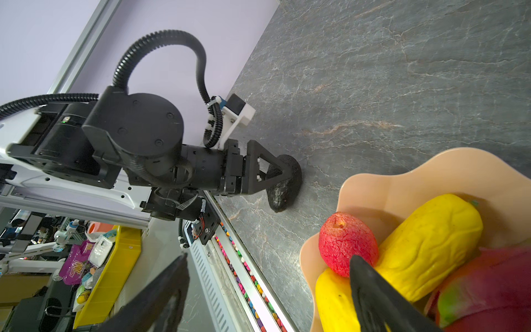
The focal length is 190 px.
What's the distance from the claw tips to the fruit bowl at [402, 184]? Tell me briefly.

Distance is 178mm.

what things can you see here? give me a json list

["robot arm", "black cables", "grey tabletop", "wavy-edged bowl", "red fruit", "yellow fruits", "red and green fruit", "yellow bin", "gripper fingers"]

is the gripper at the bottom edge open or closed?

it's open, with a gap between its two fingers.

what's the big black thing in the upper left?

a robot arm

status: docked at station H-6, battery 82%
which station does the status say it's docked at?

station H-6

